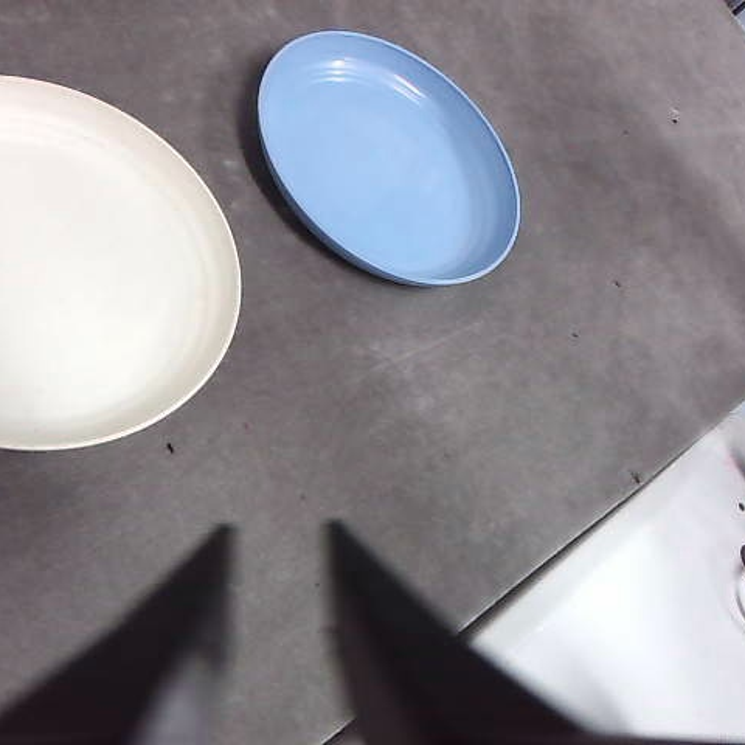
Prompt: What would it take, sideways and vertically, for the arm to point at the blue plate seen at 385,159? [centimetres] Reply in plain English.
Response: Go 7.2 cm to the right and 3.9 cm up.

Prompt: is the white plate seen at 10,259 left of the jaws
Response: yes

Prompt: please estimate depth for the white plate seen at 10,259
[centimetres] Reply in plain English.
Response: The camera is 35.0 cm from the white plate seen at 10,259.

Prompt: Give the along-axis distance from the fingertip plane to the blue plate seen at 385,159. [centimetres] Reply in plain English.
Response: 41.0 cm more.

